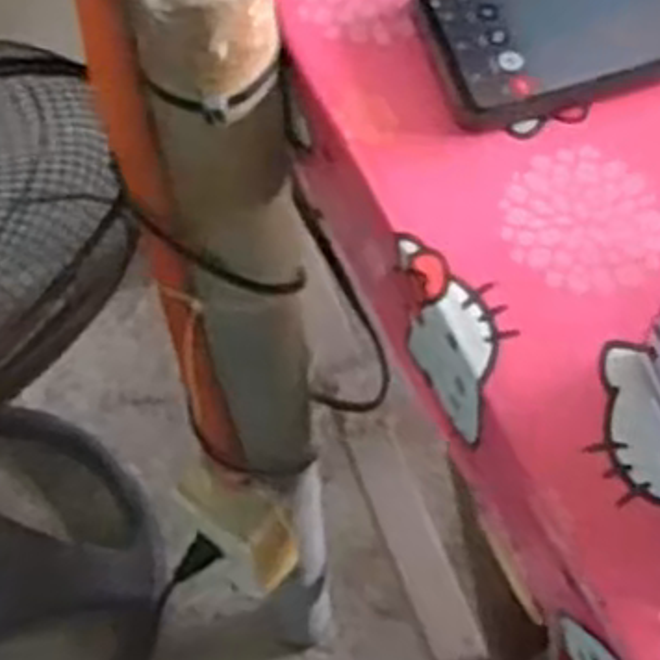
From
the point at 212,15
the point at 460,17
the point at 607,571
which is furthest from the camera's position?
the point at 460,17

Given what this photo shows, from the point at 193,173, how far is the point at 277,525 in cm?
34.8

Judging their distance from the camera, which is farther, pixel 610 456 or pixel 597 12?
pixel 597 12

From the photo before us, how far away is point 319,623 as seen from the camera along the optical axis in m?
1.249

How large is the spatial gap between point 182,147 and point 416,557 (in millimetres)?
584

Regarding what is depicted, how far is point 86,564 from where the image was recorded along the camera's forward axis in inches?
47.61

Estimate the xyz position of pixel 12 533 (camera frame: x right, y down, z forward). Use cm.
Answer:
(-31.1, 19.9, 122.4)

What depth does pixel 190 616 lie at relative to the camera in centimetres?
129.7

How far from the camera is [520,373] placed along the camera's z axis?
18.33 inches

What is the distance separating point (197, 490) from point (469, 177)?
0.421 m

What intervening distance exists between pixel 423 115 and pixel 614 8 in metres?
0.093

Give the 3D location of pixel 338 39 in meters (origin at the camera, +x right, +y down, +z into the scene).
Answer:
(0.004, -0.122, 0.544)

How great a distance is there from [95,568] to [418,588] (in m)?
0.333

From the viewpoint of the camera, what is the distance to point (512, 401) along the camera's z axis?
0.459 meters

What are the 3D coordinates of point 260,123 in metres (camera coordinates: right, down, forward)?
(-0.031, -0.093, 0.576)

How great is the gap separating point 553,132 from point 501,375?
0.376 feet

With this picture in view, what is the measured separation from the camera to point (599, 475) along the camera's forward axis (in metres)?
0.447

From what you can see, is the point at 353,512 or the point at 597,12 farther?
the point at 353,512

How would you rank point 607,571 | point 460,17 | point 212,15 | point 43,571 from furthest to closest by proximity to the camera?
point 43,571, point 460,17, point 212,15, point 607,571

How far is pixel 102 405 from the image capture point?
139.7cm

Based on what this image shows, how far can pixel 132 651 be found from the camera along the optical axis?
1.232m

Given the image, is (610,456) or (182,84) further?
(182,84)

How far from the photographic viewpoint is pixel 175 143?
574 mm
